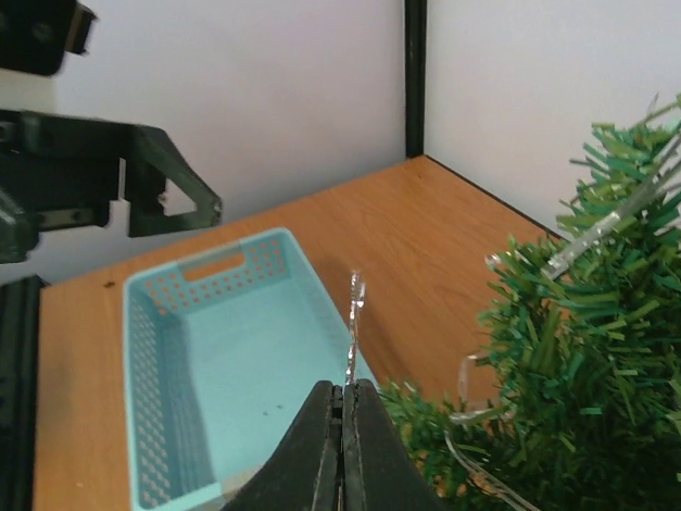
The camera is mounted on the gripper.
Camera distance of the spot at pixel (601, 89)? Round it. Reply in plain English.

That's 51 centimetres.

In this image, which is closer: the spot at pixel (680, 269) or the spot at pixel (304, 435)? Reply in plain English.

It looks like the spot at pixel (304, 435) is nearer.

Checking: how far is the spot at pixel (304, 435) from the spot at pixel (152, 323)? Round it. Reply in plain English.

About 52 centimetres.

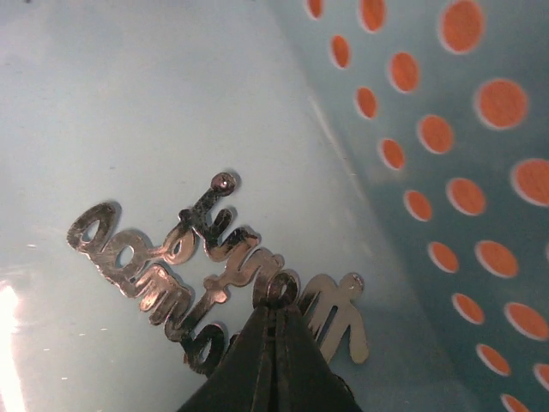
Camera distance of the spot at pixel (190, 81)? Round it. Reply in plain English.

That's 10 centimetres.

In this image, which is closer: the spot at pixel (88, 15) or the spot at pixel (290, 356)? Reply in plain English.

It looks like the spot at pixel (290, 356) is nearer.

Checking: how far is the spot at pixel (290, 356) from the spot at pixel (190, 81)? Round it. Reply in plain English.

About 8 centimetres.

